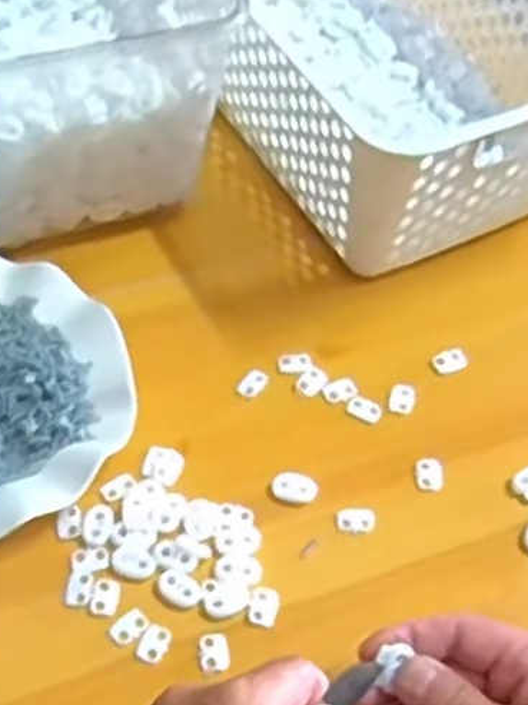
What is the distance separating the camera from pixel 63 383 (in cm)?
52.4

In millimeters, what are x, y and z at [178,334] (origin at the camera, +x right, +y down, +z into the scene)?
(-49, -9, 570)

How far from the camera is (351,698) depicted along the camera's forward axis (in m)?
0.418

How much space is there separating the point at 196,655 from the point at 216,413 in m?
0.143

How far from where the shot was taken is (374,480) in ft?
1.720

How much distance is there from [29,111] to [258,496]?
0.774ft

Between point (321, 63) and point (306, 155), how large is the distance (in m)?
0.140

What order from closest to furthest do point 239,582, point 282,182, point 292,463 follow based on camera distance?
1. point 239,582
2. point 292,463
3. point 282,182

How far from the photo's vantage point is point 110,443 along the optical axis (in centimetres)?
49.8

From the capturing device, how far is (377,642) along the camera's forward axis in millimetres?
423

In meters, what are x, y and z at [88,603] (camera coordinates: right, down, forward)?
(-0.086, 0.122, 0.466)

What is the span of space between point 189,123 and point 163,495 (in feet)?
0.693

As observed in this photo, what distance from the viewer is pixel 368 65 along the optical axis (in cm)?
70.5

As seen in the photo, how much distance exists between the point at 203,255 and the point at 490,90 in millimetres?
232

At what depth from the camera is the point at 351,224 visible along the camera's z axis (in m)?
0.579

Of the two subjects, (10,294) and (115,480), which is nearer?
(115,480)

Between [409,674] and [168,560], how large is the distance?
135 millimetres

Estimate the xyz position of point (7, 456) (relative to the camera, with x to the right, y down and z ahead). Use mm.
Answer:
(-132, 54, 501)

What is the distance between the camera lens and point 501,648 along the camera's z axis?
1.341ft

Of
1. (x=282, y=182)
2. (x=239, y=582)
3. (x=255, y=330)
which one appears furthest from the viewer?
(x=282, y=182)

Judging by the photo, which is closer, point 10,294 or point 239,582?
point 239,582

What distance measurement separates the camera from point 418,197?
0.556 meters
